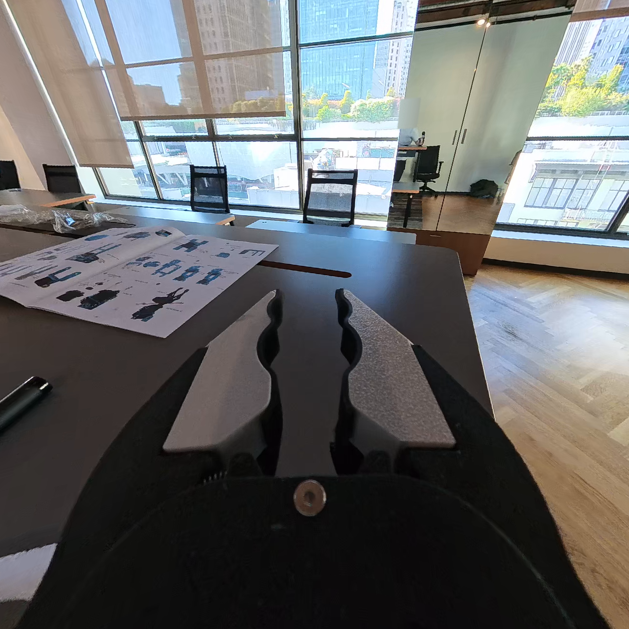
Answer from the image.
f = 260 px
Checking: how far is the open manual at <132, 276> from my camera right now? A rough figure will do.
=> 15 in.
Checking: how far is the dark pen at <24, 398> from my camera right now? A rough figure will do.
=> 8 in.
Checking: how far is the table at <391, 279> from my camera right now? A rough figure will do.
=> 15 in.
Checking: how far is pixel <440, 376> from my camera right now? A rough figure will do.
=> 3 in.
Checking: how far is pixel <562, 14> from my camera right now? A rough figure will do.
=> 71 in.
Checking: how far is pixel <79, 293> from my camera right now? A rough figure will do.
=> 14 in.
